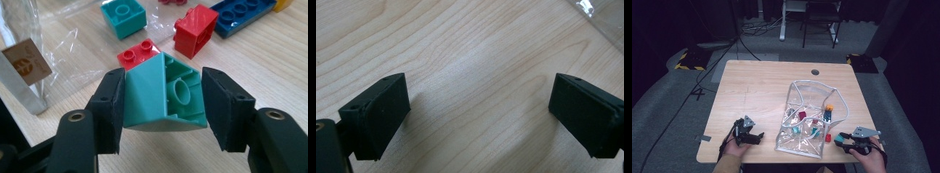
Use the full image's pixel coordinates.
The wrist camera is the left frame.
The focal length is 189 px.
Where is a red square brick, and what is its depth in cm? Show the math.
Pixel: (196, 30)
Edges: (178, 51), (207, 8)
Apparent span = sqrt((207 - 178)^2 + (51 - 8)^2) = 52 px
Actual span ≈ 4.3 cm
Depth = focal length * actual span / apparent span = 189 * 4.3 / 52 = 15.6 cm
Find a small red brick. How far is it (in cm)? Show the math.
Pixel: (137, 53)
Edges: (121, 63), (153, 45)
Apparent span = sqrt((153 - 121)^2 + (63 - 45)^2) = 37 px
Actual span ≈ 2.9 cm
Depth = focal length * actual span / apparent span = 189 * 2.9 / 37 = 14.8 cm
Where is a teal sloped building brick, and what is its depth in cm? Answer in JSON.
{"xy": [163, 95], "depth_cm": 6.9}
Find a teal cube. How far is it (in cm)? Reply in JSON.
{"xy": [124, 15], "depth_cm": 16.9}
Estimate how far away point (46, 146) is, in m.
0.06
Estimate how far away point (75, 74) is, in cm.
16.6
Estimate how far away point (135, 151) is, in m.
0.13
